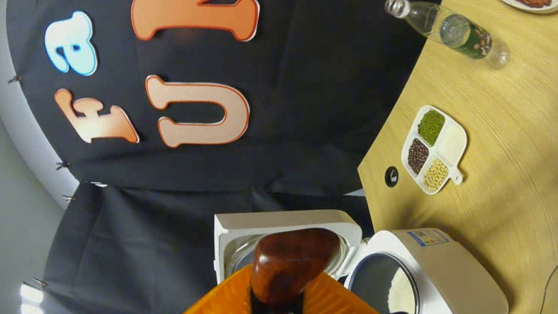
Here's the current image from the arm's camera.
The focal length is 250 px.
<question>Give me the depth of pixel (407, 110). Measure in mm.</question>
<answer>560 mm</answer>
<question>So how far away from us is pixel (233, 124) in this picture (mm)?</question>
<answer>719 mm</answer>
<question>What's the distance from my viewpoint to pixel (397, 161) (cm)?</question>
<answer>60.6 cm</answer>
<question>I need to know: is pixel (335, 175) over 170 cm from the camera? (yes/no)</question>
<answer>No</answer>
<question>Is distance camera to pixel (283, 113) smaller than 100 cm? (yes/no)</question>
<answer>Yes</answer>
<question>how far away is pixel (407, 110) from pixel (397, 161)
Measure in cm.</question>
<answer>15.8 cm</answer>
